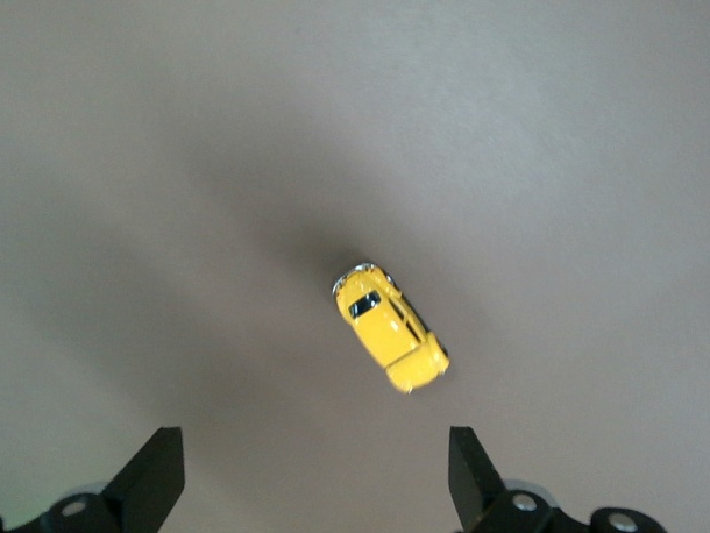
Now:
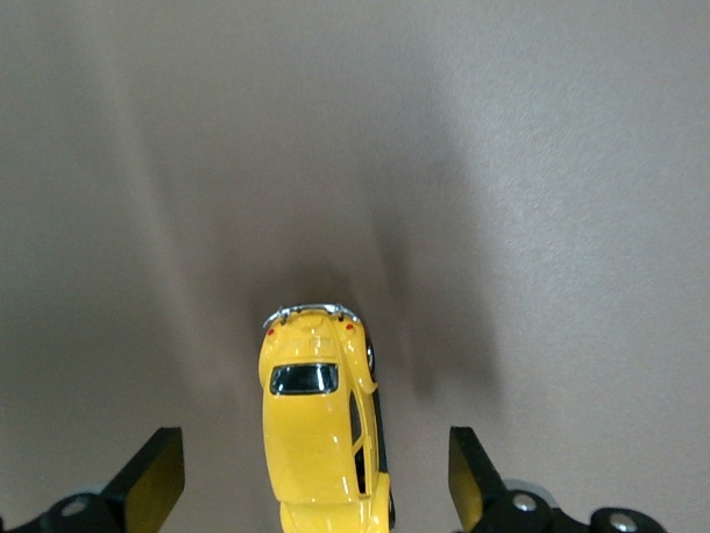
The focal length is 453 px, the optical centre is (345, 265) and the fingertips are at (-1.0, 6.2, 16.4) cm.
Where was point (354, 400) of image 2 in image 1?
[393, 302]
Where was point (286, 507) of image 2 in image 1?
[388, 368]
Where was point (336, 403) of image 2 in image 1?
[384, 307]
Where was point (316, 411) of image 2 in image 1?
[377, 315]
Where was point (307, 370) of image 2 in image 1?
[363, 300]
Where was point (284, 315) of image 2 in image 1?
[340, 283]
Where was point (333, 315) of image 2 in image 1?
[362, 270]
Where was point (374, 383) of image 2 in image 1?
[399, 291]
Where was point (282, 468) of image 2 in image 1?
[376, 350]
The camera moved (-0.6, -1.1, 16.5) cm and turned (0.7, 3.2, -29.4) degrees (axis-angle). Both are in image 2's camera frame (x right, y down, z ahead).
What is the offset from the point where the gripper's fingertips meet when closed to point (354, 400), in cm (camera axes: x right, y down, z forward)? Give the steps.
In image 1: (393, 302)
Lens distortion: small
Corrected for the turn = (393, 302) rotated by (-0.7, -3.2, 29.4) degrees = (343, 320)
Parallax in y = 320 - 400 = -80 px
Pixels from centre = 320 - 265 = 55 px
Depth = (focal length * move down - pixels from centre * move ahead) / parallax = (453 * (-1.1) - 55 * 16.5) / (-80) = (-498.3 - 907.5) / (-80) = -1405.8 / (-80) = 17.6 cm
Right of the camera = (x - centre x) * depth / focal length = (354 - 345) * 17.6 / 453 = 0.3 cm
Down from the camera = (y - centre y) * depth / focal length = (400 - 265) * 17.6 / 453 = 5.2 cm
From the fingertips = (right, down, depth) - fingertips = (0.3, 5.2, 17.6) - (-1.0, 6.2, 16.4) = (1.3, -1.0, 1.2) cm
Would closing now pinch that exact spot? maybe
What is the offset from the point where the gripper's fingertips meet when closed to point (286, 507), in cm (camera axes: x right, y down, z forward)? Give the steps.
In image 1: (388, 368)
Lens distortion: small
Corrected for the turn = (388, 368) rotated by (-0.7, -3.2, 29.4) degrees = (306, 375)
Parallax in y = 375 - 507 = -132 px
Pixels from centre = 375 - 265 = 110 px
Depth = (focal length * move down - pixels from centre * move ahead) / parallax = (453 * (-1.1) - 110 * 16.5) / (-132) = (-498.3 - 1815) / (-132) = -2313.3 / (-132) = 17.5 cm
Right of the camera = (x - centre x) * depth / focal length = (286 - 345) * 17.5 / 453 = -2.3 cm
Down from the camera = (y - centre y) * depth / focal length = (507 - 265) * 17.5 / 453 = 9.3 cm
From the fingertips = (right, down, depth) - fingertips = (-2.3, 9.3, 17.5) - (-1.0, 6.2, 16.4) = (-1.3, 3.1, 1.1) cm
Would closing now pinch that exact spot? no
